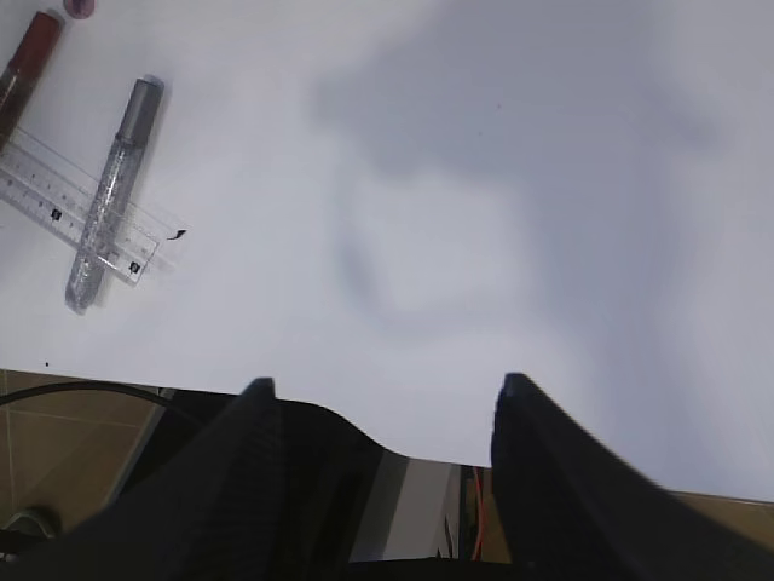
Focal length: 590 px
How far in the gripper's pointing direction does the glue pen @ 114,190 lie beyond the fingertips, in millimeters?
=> 202 mm
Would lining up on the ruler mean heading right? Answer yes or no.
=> no
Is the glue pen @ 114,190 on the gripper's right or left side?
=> left
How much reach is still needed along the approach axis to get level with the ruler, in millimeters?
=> 212 mm
